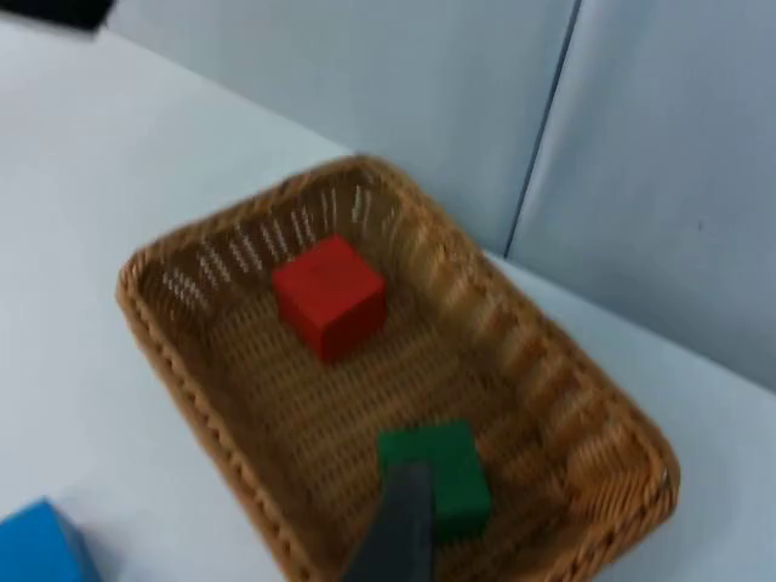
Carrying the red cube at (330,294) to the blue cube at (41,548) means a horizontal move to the left in the frame.
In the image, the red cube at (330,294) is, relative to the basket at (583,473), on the left.
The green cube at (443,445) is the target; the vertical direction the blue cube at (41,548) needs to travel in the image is up.
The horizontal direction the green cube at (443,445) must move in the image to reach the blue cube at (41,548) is left.
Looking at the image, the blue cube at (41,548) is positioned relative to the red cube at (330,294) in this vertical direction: down.
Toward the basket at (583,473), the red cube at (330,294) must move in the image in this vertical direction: down.
